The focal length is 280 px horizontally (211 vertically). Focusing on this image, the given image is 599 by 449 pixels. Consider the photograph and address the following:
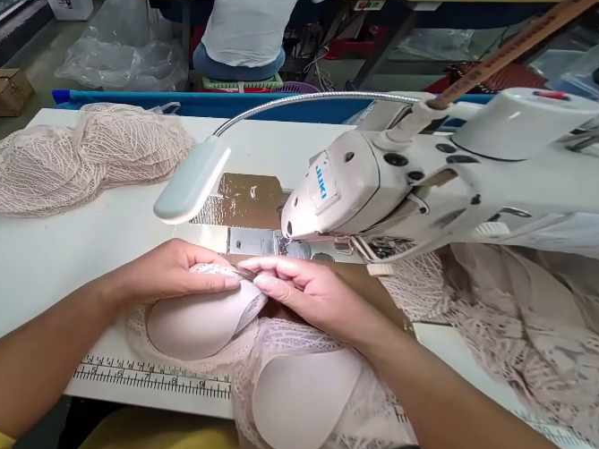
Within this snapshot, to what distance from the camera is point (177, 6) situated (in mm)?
1055

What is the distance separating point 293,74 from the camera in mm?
1866

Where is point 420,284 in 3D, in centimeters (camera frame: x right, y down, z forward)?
(12.3, 8.6, 41.8)

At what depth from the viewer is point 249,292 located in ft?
0.95

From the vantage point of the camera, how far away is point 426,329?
39.1 centimetres

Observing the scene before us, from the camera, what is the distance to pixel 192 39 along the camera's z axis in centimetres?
117.5

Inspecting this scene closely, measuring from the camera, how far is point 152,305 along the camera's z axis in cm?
26.7

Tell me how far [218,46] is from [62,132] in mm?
873

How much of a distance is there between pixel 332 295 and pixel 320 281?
0.052 feet

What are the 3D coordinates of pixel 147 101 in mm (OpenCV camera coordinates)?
(-281, -329, 471)

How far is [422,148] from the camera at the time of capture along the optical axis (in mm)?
212

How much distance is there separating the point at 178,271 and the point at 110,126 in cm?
26.7

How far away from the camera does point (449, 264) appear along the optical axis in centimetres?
44.2

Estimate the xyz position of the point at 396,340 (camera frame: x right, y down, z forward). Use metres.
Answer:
(0.065, 0.116, 0.283)

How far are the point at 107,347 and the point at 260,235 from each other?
23.7 cm

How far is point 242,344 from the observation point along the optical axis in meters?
0.29
